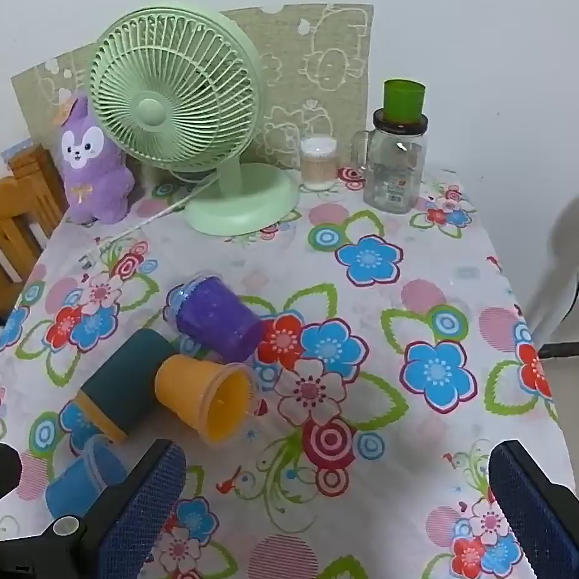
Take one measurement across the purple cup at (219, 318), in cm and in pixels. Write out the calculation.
Real size ≈ 5.9 cm
Edge pixels: (202, 345), (235, 294)
Apparent size = sqrt((235 - 202)^2 + (345 - 294)^2) = 61 px
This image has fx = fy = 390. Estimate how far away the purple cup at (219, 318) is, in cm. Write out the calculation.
Depth = focal length * real size / apparent size = 390 * 5.9 / 61 = 37.7 cm
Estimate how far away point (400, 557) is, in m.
0.28
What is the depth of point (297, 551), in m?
0.29
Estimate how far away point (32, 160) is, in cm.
45.7
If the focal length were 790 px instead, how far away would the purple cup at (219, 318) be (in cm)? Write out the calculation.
Depth = focal length * real size / apparent size = 790 * 5.9 / 61 = 76.4 cm
